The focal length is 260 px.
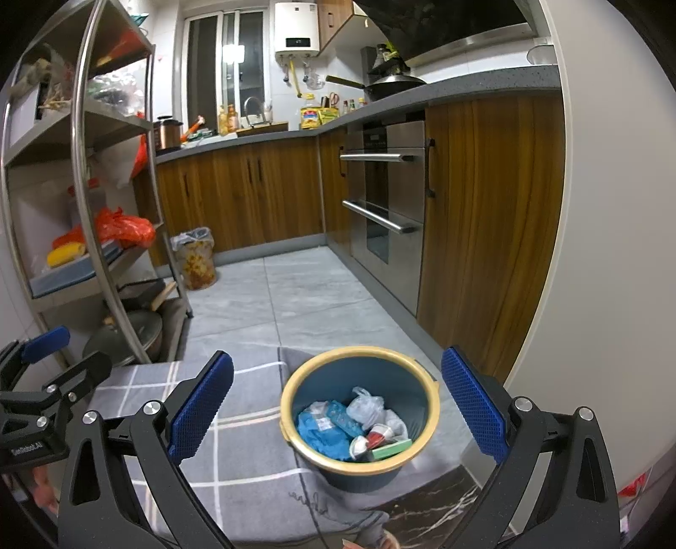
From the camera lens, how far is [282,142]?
4.610 ft

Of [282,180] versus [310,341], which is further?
[282,180]

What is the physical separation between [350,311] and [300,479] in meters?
0.828

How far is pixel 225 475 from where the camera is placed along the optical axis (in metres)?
0.283

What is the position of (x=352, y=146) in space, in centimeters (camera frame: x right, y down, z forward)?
(5.8, -56.5, 101.3)

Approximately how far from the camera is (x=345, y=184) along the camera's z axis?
1190mm

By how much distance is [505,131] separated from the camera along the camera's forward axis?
0.343 metres

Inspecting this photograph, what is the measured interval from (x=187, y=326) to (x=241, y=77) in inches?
80.76

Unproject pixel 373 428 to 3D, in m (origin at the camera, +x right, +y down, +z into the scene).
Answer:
(0.065, 0.282, 0.430)

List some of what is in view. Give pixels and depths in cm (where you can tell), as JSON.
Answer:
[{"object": "steel oven", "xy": [384, 190], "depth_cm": 85.5}, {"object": "grey tiled floor", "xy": [304, 292], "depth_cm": 125.8}, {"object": "blue bucket", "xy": [358, 469], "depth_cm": 27.5}, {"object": "green box", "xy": [391, 450], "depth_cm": 37.6}, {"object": "blue wrapper", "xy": [321, 430], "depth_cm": 41.9}, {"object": "metal shelf rack", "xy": [82, 175]}]

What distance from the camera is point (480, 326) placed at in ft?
1.750

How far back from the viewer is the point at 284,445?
1.111ft

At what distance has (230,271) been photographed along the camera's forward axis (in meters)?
1.544

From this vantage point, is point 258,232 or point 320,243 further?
point 320,243

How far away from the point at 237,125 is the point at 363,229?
4.998 ft

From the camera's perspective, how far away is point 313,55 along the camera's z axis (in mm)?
1556

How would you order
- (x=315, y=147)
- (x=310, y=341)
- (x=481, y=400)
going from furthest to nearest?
(x=315, y=147) > (x=310, y=341) > (x=481, y=400)

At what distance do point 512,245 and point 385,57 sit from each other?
1.597 m
